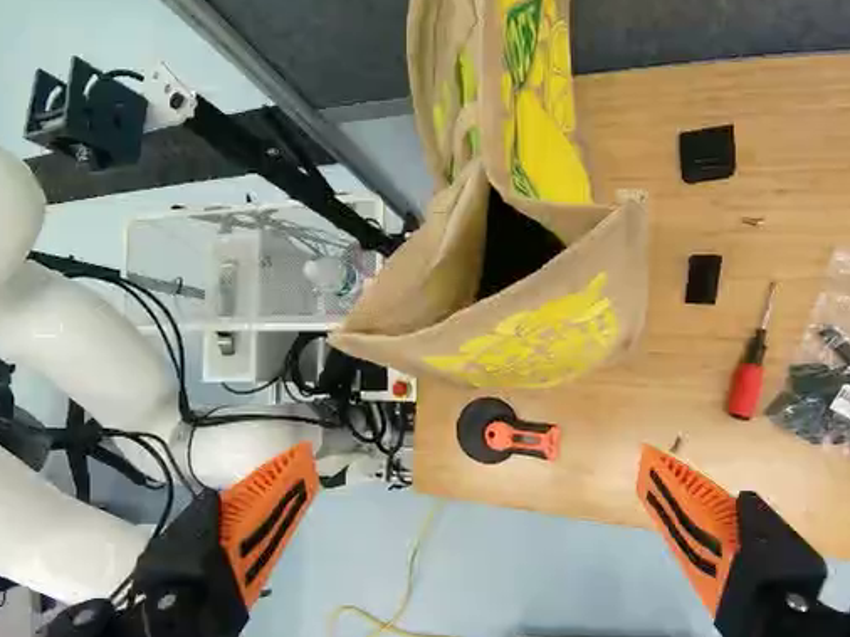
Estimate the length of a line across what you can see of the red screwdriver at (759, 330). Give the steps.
True span ≈ 17.4 cm
Edge pixels: (738, 417), (772, 283)
Span in pixels = √((772 − 738)² + (417 − 283)²) = 138 px
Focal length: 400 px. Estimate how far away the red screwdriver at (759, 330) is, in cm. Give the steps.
Distance = focal length × true span ÷ span in pixels = 400 × 17.4 ÷ 138 = 50.4 cm
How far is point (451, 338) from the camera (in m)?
0.263
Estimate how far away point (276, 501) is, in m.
0.142
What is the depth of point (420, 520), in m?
1.323
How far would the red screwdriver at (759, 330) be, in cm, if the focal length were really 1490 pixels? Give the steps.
Distance = focal length × true span ÷ span in pixels = 1490 × 17.4 ÷ 138 = 187.9 cm
